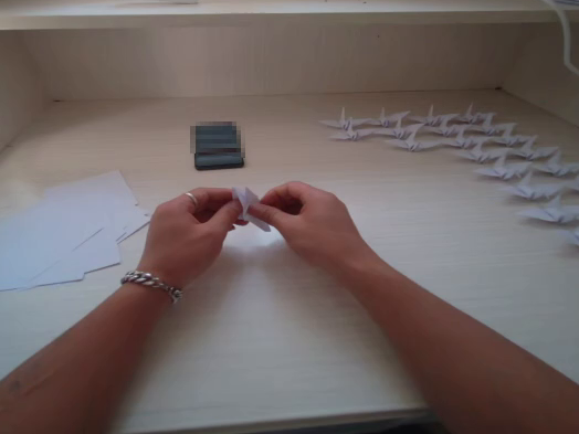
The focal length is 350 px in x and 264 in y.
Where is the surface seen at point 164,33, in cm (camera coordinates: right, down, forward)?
(-23.0, -44.5, 54.6)

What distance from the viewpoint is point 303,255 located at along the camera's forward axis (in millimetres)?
319

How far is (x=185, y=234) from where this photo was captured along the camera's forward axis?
28.8cm

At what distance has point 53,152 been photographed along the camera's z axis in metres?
0.489

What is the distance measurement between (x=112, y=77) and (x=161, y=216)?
1.712 feet

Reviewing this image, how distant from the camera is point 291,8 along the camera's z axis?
16.82 inches

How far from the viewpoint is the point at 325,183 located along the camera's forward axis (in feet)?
1.546

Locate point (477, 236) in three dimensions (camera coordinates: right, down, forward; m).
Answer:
(0.201, 0.024, 0.418)

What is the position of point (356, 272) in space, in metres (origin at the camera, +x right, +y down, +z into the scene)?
(0.049, 0.055, 0.296)

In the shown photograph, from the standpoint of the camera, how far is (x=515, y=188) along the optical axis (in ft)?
1.584

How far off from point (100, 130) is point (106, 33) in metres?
0.244

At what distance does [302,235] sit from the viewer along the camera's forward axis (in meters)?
0.317

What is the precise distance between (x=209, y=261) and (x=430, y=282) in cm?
21.4

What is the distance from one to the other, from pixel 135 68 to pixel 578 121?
0.832 meters

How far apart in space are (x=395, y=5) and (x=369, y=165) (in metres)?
0.328

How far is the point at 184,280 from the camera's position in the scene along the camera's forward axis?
295mm

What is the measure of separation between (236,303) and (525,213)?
1.182 feet

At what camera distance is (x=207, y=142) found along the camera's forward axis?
52.1 cm
